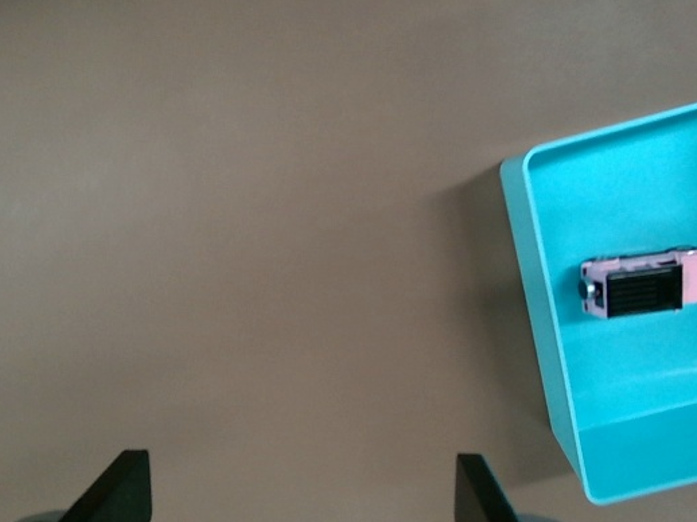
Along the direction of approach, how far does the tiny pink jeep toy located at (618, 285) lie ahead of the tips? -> 0.316 meters
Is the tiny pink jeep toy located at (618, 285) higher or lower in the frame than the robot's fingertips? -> Higher
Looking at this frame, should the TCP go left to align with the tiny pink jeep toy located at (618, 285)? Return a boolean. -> False
